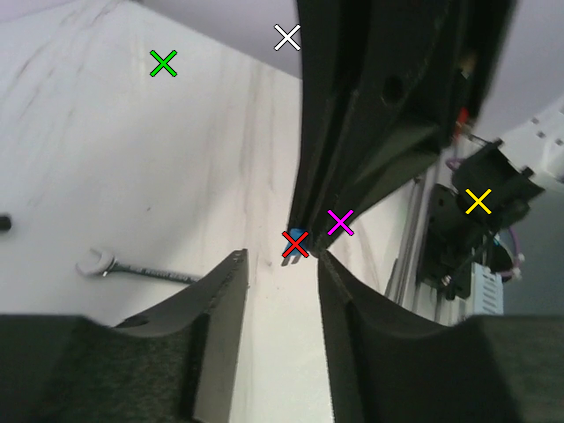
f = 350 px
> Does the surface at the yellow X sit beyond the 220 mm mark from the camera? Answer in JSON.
{"result": true}
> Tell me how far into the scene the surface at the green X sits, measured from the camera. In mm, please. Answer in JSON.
{"result_mm": 597}
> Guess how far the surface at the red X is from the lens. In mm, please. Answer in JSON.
{"result_mm": 160}
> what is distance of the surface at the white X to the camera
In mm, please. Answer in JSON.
{"result_mm": 686}
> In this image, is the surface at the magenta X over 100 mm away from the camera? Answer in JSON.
{"result": true}
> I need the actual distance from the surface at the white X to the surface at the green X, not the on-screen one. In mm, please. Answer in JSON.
{"result_mm": 252}
